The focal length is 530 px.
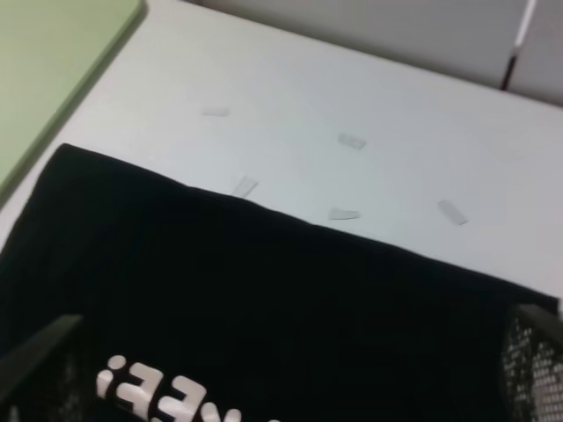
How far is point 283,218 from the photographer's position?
0.438 meters

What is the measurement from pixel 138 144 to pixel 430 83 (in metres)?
0.285

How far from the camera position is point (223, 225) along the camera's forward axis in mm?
435

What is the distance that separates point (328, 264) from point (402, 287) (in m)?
0.059

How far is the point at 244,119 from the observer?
0.495 metres

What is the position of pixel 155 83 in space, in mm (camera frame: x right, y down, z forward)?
(-121, -122, 510)

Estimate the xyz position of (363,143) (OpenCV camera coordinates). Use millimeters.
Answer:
(73, -62, 487)

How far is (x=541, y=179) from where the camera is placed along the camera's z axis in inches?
18.74

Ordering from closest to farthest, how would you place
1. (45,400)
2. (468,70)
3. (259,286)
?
(45,400)
(259,286)
(468,70)

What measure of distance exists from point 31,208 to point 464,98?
1.317ft

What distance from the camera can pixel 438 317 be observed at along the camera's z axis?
397 mm

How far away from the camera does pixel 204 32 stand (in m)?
0.549

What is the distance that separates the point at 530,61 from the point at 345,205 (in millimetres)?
239

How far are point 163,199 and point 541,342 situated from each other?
36.8cm

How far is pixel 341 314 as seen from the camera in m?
0.397

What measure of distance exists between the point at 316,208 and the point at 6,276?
0.241 metres

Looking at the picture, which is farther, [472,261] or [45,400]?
[472,261]

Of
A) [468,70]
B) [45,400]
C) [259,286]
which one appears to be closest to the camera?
[45,400]

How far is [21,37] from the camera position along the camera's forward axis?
503mm

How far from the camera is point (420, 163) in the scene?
479mm

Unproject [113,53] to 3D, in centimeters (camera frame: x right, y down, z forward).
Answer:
(-16.4, -15.4, 52.4)
